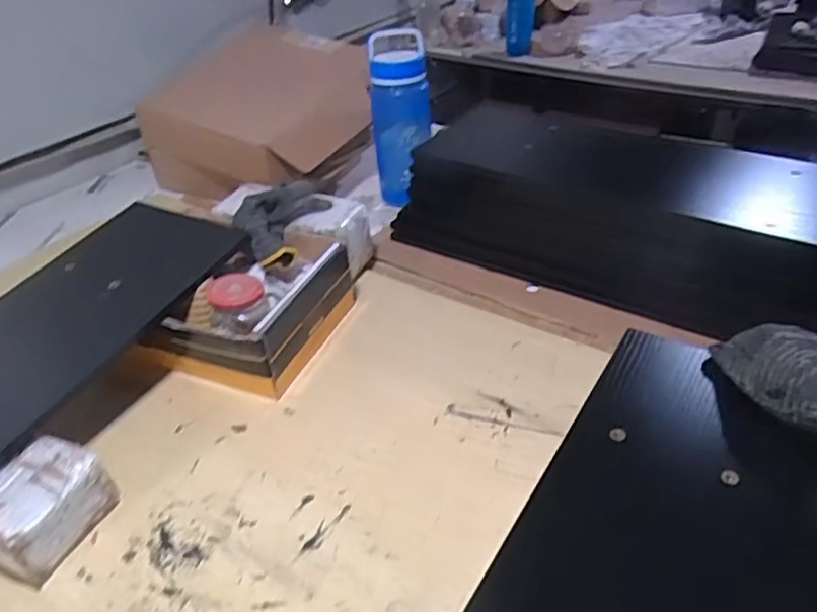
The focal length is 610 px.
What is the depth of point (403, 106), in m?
1.034
